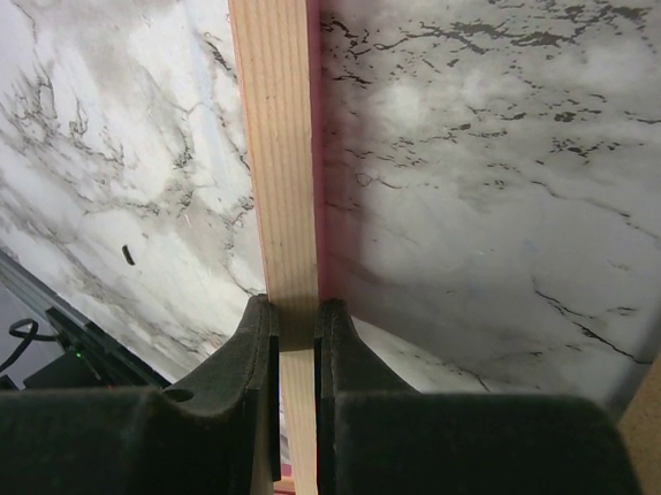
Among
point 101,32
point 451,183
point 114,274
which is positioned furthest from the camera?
point 114,274

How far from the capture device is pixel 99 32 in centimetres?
16.6

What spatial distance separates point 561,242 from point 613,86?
32 millimetres

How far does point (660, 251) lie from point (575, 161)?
2.3 cm

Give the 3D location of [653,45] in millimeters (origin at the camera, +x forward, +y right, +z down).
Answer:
(70, 50, -31)

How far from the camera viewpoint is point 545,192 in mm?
92

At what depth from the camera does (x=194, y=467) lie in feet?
0.120

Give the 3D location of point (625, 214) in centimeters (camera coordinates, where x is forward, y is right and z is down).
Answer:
(8.5, 5.5, -0.6)

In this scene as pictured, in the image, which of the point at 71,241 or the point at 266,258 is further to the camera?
the point at 71,241

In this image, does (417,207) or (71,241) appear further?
(71,241)

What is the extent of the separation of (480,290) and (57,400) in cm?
10.1

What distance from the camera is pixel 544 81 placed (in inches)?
3.24

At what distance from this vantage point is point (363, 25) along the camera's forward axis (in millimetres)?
99

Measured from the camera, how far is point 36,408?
0.033 metres

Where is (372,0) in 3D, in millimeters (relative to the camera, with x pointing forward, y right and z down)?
(95, 9, -52)

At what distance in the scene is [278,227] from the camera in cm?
11.8

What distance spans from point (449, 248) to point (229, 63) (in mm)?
82

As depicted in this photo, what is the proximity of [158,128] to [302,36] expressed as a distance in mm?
99

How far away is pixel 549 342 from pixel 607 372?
0.044ft

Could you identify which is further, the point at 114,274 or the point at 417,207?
the point at 114,274

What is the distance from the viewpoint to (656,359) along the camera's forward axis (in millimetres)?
88

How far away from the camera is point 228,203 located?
0.168 meters

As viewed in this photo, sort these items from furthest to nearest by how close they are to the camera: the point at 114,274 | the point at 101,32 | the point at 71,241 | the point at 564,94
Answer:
the point at 71,241 > the point at 114,274 > the point at 101,32 > the point at 564,94
